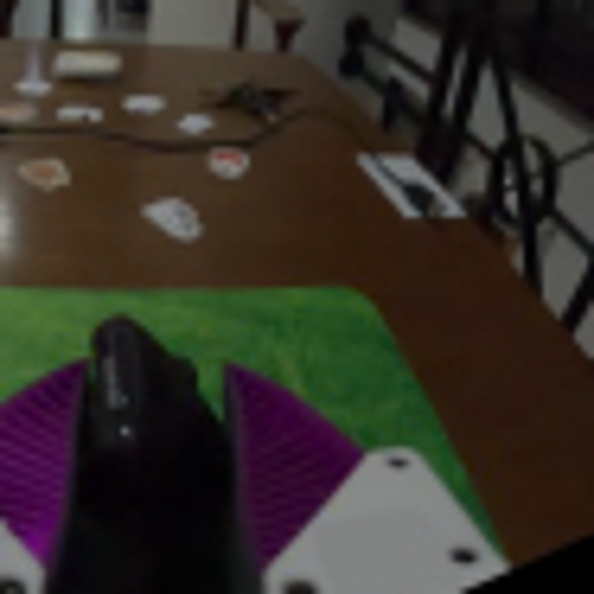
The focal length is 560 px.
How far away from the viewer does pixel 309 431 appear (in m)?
0.13

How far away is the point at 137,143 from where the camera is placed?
0.42m

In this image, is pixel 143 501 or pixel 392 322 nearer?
pixel 143 501

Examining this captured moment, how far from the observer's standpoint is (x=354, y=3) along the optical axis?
4.809 ft

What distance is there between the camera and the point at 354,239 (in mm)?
372

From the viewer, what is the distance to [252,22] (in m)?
1.52

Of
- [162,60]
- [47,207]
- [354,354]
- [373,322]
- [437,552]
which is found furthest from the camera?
[162,60]

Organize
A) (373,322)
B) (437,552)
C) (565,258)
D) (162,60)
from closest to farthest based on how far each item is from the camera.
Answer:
(437,552) → (373,322) → (162,60) → (565,258)

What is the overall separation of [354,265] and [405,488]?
9.95 inches

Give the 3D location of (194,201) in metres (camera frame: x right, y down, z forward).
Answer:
(-0.069, -0.064, 0.370)

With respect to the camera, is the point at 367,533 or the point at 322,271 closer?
the point at 367,533

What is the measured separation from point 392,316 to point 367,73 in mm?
1499

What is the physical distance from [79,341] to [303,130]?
334mm

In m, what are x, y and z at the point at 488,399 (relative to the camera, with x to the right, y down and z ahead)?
(0.101, 0.057, 0.276)

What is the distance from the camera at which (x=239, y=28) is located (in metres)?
1.25

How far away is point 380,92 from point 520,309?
4.964 feet

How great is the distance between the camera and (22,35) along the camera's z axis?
2894 millimetres

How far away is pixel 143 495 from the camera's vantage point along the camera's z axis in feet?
0.39

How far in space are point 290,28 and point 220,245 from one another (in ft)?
2.56

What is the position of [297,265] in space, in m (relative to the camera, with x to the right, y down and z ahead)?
(0.000, -0.019, 0.337)

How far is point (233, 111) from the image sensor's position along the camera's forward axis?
1.691ft

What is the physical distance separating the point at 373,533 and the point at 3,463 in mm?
70

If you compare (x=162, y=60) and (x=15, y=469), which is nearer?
(x=15, y=469)
